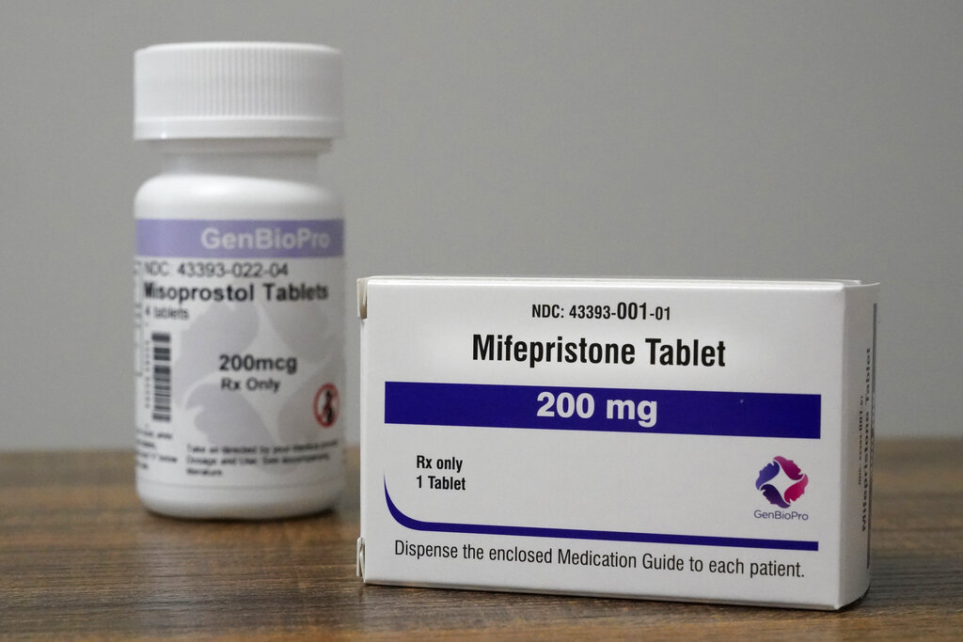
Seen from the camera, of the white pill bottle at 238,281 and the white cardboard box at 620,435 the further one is the white pill bottle.
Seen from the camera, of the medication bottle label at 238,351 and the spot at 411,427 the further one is the medication bottle label at 238,351.
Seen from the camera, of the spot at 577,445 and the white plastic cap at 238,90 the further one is the white plastic cap at 238,90.
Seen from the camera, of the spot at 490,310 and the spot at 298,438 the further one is the spot at 298,438.
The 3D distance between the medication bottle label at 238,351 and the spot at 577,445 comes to 82 mm.
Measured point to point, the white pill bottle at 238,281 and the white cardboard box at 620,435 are 88 mm apart.
